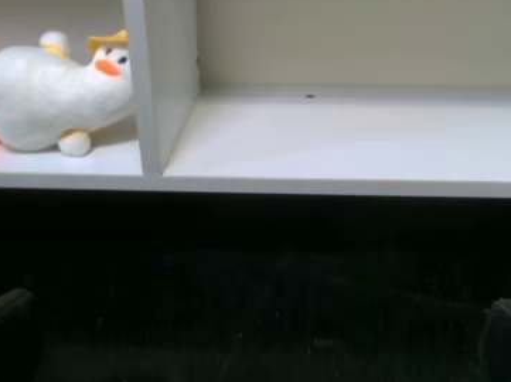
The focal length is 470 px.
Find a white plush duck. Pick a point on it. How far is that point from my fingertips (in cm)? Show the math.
Where the fingertips would meet: at (263, 302), depth ≈ 9.9 cm
White plush duck: at (48, 98), depth ≈ 31.4 cm
Forward = object depth - fingertip depth = 31.4 - 9.9 = 21.5 cm
Right of the fingertips ≈ -14.5 cm
Down from the fingertips ≈ -7.3 cm
Total distance = sqrt(forward^2 + right^2 + down^2) = sqrt(21.5^2 + (-14.5)^2 + (-7.3)^2) = 26.9 cm
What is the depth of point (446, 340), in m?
0.30
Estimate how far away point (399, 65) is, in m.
0.46
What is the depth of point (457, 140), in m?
0.36
